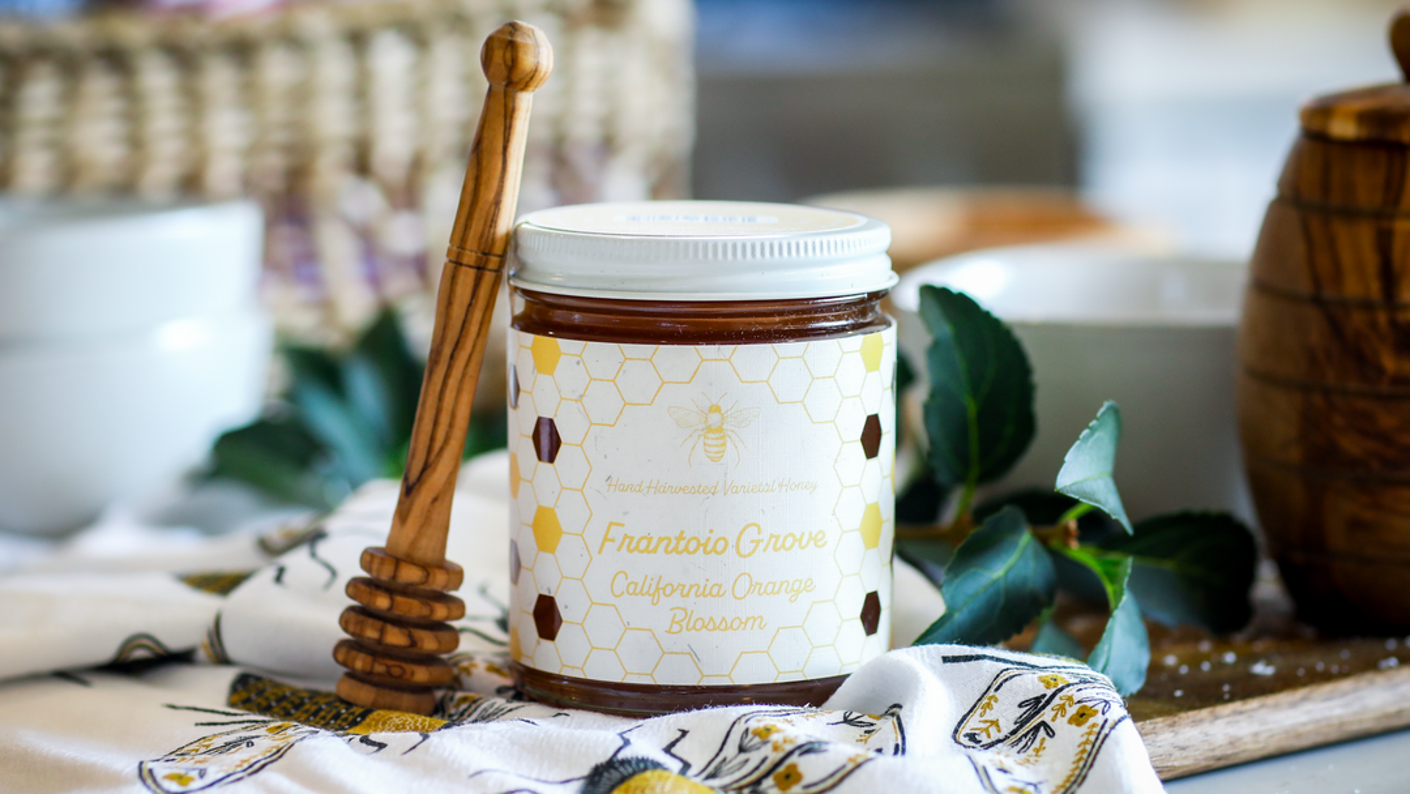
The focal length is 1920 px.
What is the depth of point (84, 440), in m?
0.60
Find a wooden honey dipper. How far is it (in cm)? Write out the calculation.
Pixel: (440, 412)
Opposite edges: (384, 705), (518, 22)
Apparent size = √((518 − 384)² + (705 − 22)²) = 696 px
Actual size ≈ 14.6 cm
Distance = focal length × actual size / apparent size = 1920 × 14.6 / 696 = 40.3 cm
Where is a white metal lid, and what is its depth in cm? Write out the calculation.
Pixel: (701, 250)
Opposite edges: (515, 250), (884, 252)
Apparent size = √((884 − 515)² + (252 − 250)²) = 369 px
Actual size ≈ 7.4 cm
Distance = focal length × actual size / apparent size = 1920 × 7.4 / 369 = 38.5 cm
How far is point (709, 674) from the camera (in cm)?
39.2
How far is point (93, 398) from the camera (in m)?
0.60
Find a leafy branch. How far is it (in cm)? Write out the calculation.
Pixel: (1050, 526)
Opposite edges: (922, 317), (1230, 631)
Apparent size = √((1230 − 922)² + (631 − 317)²) = 440 px
Actual size ≈ 10.2 cm
Distance = focal length × actual size / apparent size = 1920 × 10.2 / 440 = 44.5 cm
